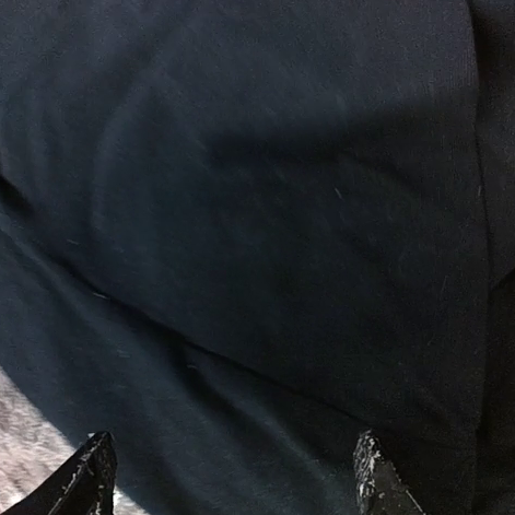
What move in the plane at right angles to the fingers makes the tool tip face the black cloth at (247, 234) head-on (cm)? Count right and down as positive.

(0.4, -4.4)

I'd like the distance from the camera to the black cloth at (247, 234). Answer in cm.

11.9

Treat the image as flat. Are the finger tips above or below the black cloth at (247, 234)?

below

